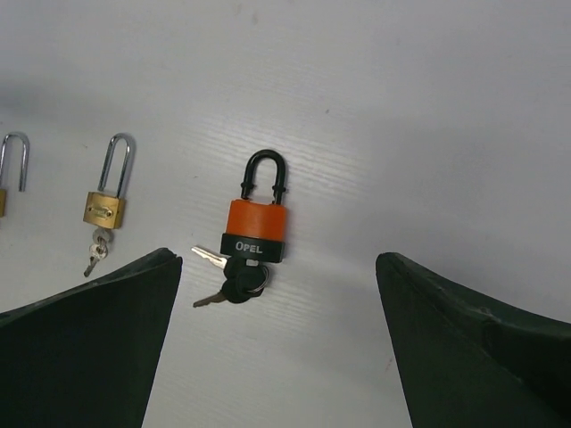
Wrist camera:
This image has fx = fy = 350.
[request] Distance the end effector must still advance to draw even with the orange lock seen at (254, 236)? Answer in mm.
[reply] 69 mm
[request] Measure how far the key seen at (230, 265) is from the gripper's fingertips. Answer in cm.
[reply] 13.5 cm
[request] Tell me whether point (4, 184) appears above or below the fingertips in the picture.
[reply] Above
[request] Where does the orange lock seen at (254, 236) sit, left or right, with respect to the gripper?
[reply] Left
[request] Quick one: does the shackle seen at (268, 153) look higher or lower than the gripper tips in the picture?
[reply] Higher
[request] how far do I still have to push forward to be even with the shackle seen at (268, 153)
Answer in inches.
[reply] 5.0 in
